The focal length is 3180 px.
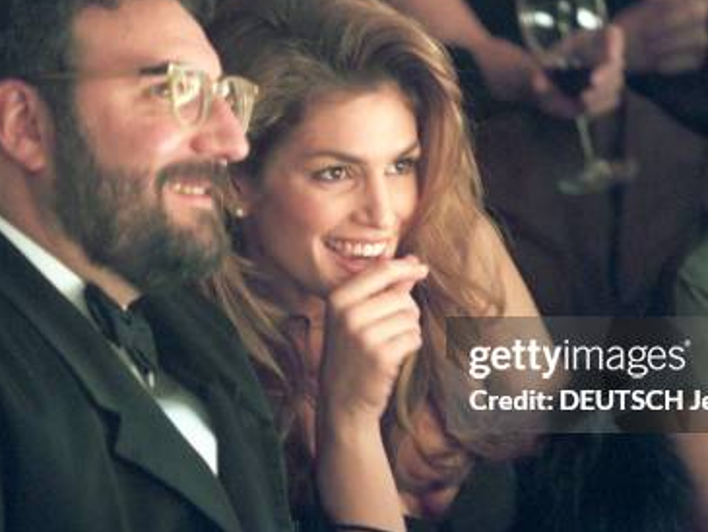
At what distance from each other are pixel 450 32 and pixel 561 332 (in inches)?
18.2

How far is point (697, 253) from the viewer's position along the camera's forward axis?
4662mm

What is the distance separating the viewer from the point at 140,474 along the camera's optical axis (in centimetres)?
397

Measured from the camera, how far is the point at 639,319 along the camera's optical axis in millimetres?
4624

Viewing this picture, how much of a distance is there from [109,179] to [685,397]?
968mm

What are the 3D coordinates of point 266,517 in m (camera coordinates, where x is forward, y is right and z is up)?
(4.19, -0.11, -0.33)

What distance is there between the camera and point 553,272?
4627 mm

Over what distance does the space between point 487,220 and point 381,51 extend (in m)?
0.31

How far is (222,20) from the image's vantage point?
4.32 metres

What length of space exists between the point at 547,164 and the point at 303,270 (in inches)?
18.4

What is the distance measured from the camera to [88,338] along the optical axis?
4.00 m

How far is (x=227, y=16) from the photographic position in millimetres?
4329

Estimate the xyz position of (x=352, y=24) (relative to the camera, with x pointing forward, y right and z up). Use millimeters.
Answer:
(4392, -3, 333)

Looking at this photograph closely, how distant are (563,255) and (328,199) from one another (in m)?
0.46

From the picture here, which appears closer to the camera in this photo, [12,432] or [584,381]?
[12,432]

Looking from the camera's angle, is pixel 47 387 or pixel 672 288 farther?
pixel 672 288

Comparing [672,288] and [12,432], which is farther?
[672,288]

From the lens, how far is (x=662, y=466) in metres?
4.57

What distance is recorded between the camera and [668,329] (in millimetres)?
4604

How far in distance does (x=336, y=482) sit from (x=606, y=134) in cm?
74

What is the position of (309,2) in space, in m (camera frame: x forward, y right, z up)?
(4.40, -0.06, 0.36)
